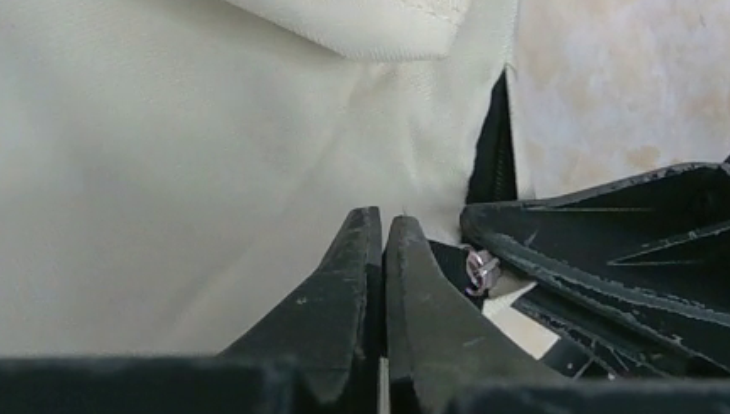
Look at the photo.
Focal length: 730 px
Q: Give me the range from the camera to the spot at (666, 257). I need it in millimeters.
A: Roughly 191 millimetres.
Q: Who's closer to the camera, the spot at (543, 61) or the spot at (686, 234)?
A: Going with the spot at (686, 234).
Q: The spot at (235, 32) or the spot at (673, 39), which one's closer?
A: The spot at (235, 32), I think.
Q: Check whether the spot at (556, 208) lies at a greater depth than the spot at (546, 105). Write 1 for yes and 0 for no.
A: 0
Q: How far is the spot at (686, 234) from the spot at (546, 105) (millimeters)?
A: I'd say 191 millimetres.
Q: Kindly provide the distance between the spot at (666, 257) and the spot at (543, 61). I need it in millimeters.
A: They're about 203 millimetres apart.
